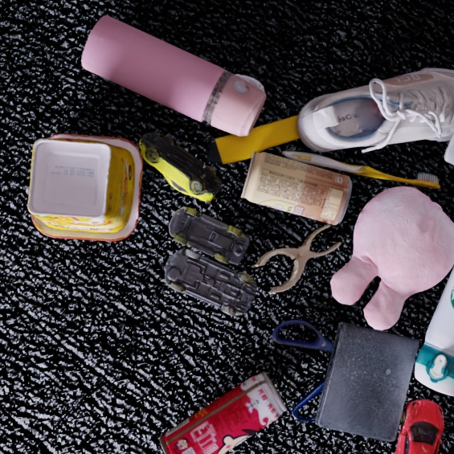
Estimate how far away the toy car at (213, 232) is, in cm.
82.8
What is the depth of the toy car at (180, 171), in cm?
82.7
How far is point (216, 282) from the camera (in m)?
0.81
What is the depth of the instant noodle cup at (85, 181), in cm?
77.4
